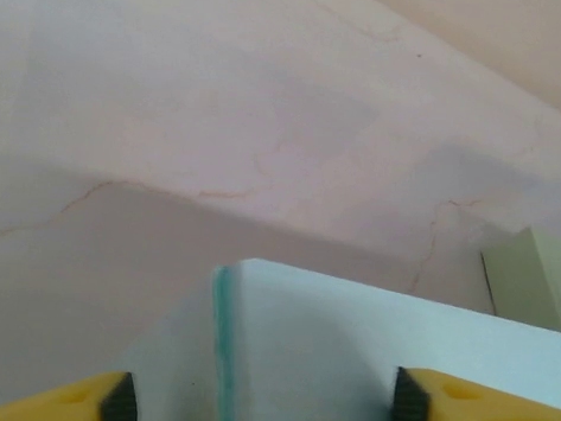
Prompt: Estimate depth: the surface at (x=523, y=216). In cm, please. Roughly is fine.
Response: 41 cm

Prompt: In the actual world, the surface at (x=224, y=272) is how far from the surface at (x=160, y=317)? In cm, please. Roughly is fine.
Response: 10 cm

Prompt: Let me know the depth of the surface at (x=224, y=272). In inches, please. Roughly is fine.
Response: 4 in

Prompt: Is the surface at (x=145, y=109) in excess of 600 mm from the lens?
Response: No

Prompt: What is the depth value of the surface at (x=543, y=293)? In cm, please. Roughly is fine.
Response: 29 cm

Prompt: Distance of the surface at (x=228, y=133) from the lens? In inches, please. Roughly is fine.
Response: 10 in

